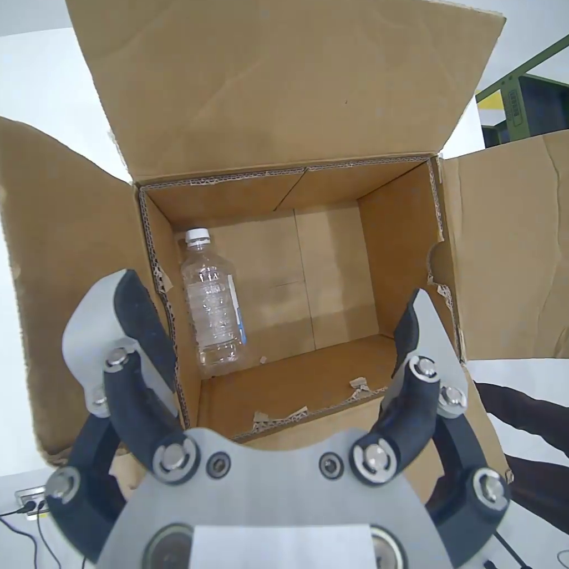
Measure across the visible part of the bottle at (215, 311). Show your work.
True size: about 17.2 cm
Opposite edges: (199, 228), (226, 365)
Size in the image = sqrt((226 - 199)^2 + (365 - 228)^2) = 140 px
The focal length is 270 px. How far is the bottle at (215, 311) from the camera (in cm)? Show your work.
Distance from the camera = focal length * true size / size in the image = 270 * 17.2 / 140 = 33.2 cm
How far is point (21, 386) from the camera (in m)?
0.325
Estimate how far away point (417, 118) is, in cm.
23.1
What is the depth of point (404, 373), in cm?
8.3
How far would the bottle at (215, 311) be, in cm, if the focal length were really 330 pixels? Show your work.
Distance from the camera = focal length * true size / size in the image = 330 * 17.2 / 140 = 40.5 cm
